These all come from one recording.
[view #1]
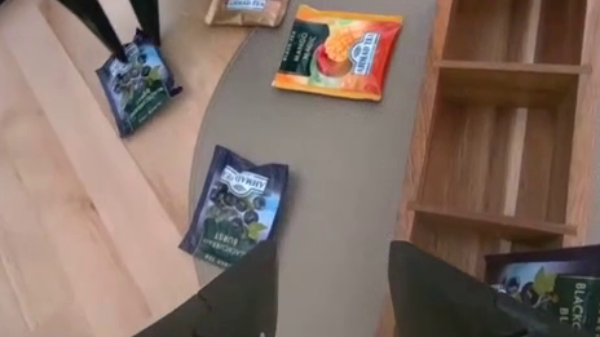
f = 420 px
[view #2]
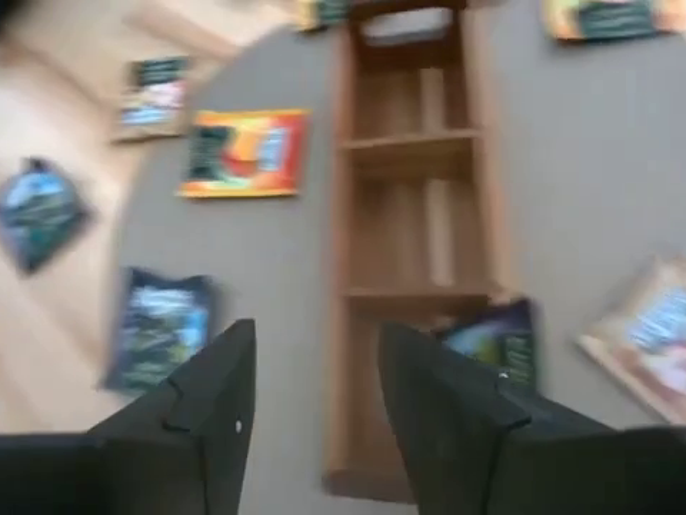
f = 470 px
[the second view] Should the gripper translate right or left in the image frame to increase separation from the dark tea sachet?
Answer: right
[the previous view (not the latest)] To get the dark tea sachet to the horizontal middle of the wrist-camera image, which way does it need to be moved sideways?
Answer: left
